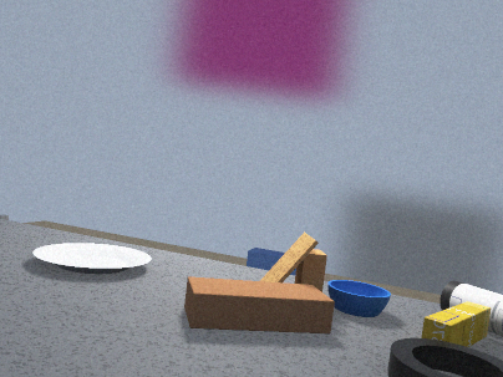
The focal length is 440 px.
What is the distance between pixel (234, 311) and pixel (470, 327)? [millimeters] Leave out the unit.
275
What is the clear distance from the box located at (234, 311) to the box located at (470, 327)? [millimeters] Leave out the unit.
97
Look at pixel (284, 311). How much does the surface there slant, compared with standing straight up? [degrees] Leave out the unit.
0
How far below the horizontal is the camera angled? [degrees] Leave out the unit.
2
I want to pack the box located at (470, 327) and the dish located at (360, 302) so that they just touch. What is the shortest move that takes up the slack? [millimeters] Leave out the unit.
75
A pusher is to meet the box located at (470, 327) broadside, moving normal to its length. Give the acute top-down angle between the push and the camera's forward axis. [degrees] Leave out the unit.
47
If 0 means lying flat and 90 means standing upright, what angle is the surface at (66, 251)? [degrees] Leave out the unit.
18
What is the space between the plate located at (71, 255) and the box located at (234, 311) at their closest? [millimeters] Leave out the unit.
134
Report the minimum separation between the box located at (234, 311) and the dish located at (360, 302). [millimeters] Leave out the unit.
43
